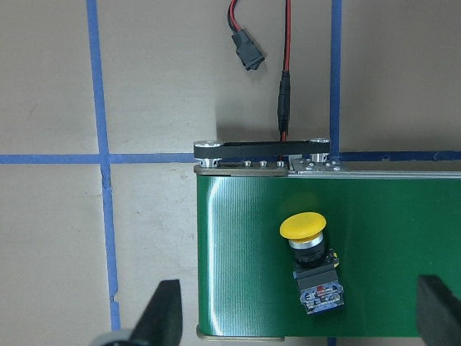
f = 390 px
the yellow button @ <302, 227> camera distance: 32.4 cm
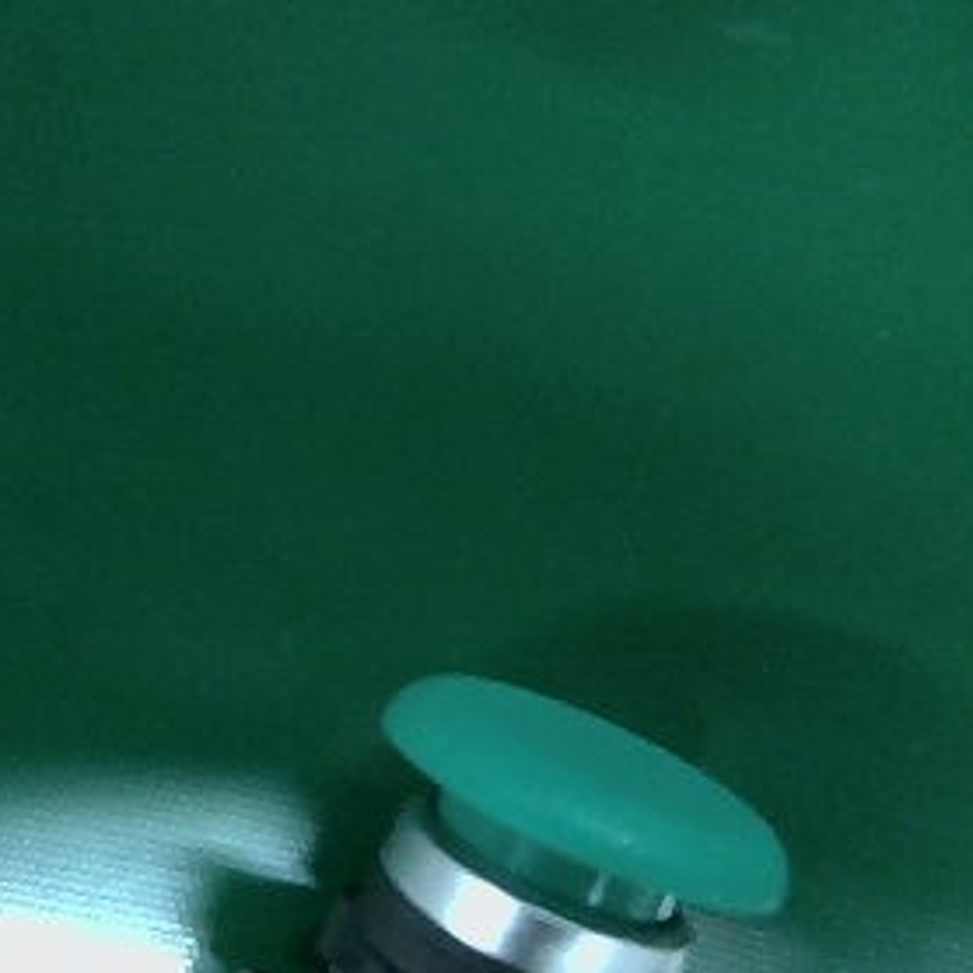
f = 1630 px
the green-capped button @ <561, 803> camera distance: 13.4 cm
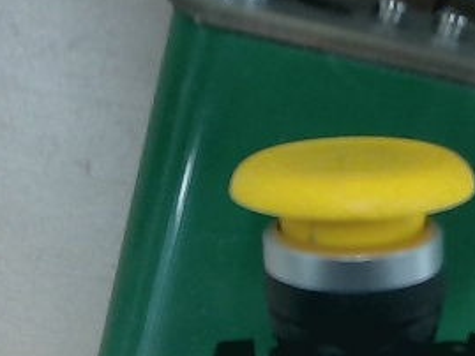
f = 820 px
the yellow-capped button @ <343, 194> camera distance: 13.5 cm
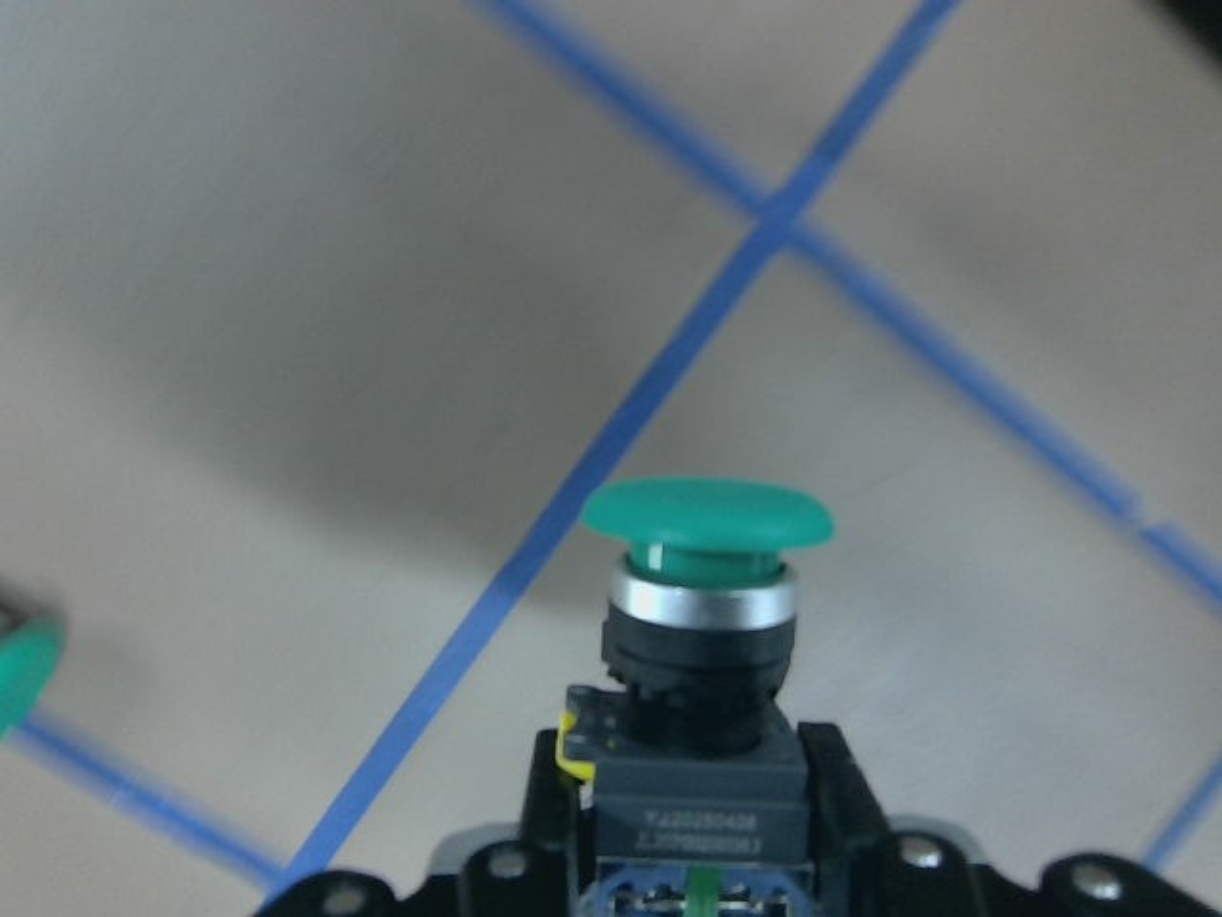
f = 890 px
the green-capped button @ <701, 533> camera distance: 13.9 cm
